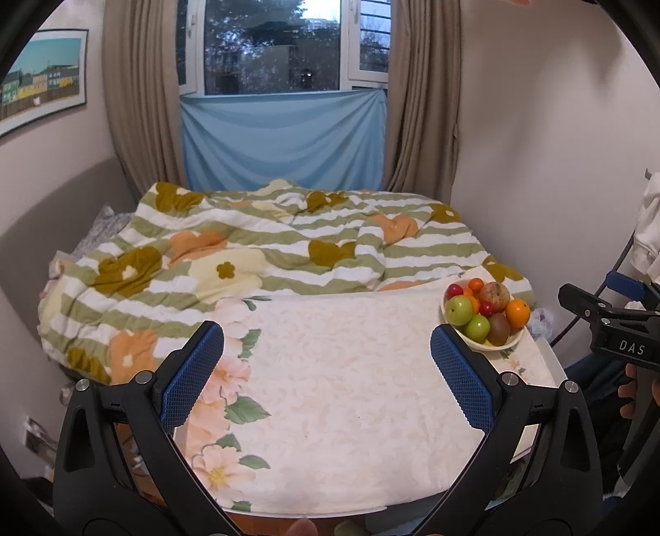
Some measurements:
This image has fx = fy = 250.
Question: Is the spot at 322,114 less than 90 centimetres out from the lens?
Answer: Nope

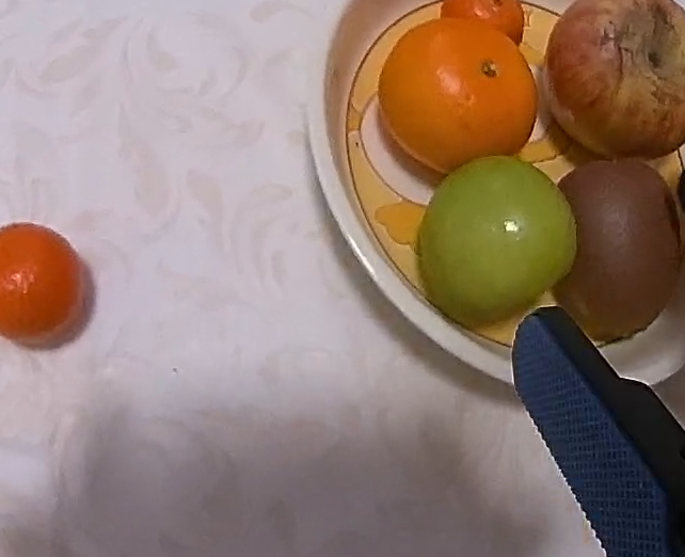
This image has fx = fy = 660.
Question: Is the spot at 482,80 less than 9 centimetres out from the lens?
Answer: Nope

